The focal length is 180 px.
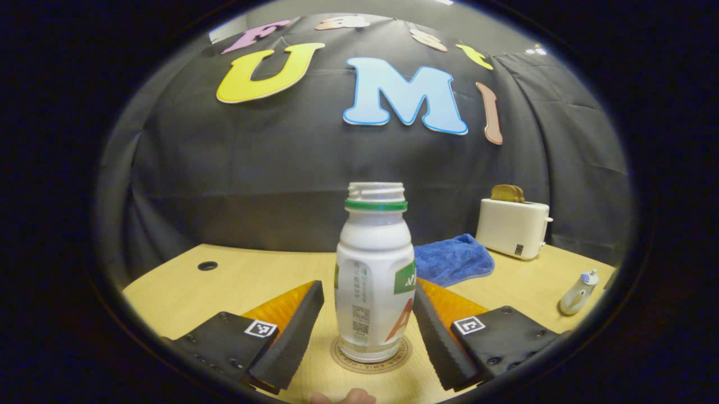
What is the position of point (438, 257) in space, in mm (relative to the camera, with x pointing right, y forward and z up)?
(160, 320, -123)

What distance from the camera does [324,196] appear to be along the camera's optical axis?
408mm

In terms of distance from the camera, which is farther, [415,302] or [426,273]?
[426,273]

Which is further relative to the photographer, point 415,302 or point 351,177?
point 351,177

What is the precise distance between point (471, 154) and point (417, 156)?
0.204 metres

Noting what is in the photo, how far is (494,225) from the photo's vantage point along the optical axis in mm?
394

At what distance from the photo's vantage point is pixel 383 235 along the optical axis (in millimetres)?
91

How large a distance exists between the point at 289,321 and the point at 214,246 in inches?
20.95

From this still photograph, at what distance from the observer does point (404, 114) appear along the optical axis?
0.389 metres

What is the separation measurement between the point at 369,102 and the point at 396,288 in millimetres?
447

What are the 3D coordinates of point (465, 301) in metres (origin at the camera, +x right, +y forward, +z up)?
(0.071, 0.086, -0.074)

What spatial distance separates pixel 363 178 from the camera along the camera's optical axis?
411mm

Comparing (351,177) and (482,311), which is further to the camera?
(351,177)

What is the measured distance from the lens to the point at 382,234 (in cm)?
9.1

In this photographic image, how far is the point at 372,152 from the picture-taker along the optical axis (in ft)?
1.323

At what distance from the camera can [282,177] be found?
0.388 m

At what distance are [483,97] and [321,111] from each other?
2.038 feet
